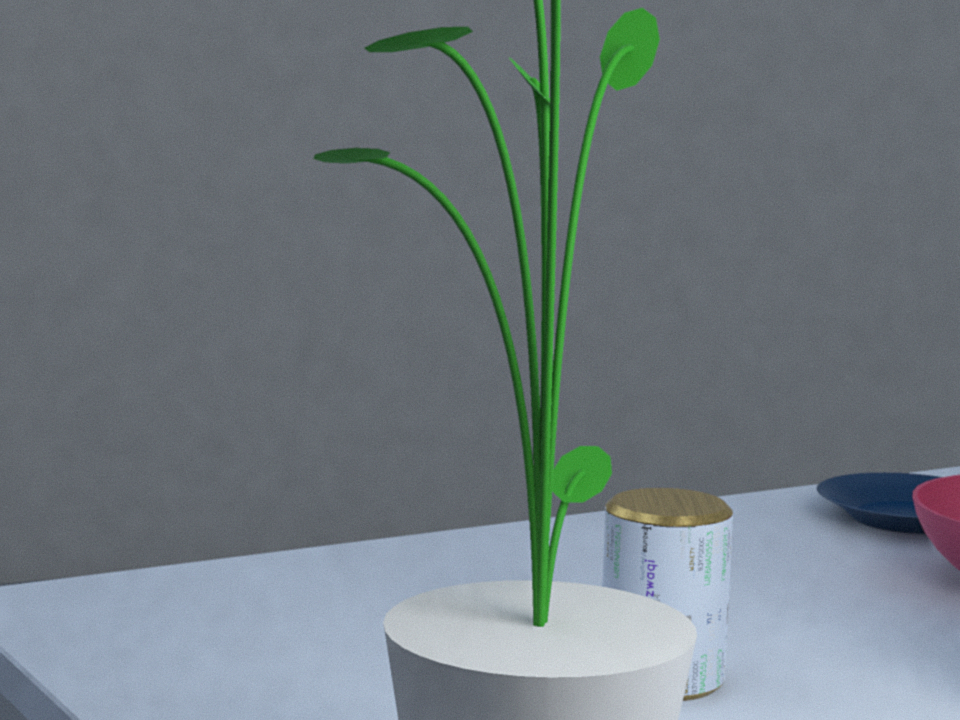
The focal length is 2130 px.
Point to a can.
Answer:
[676,566]

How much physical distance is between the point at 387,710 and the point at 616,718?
1.064ft

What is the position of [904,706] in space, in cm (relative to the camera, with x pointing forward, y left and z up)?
(122.9, -24.5, -20.0)

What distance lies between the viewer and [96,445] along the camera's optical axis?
419.2 centimetres

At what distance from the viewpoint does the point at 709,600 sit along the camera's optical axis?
3.999 feet

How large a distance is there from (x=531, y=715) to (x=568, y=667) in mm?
26

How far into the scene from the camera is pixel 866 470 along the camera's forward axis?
194.27 inches

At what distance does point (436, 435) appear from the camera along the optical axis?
4.481 m

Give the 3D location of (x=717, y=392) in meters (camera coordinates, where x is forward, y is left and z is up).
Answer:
(4.736, -0.528, -0.072)

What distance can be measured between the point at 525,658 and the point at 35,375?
10.934 ft

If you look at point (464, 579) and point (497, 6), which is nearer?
point (464, 579)

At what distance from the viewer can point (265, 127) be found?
4.212 meters

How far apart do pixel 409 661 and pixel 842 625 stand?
536mm

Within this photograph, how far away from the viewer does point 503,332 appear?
36.37 inches

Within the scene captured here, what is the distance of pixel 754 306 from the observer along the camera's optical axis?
4734mm

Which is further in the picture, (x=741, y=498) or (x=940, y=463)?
(x=940, y=463)

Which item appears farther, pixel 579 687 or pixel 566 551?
pixel 566 551

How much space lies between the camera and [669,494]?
125.5cm
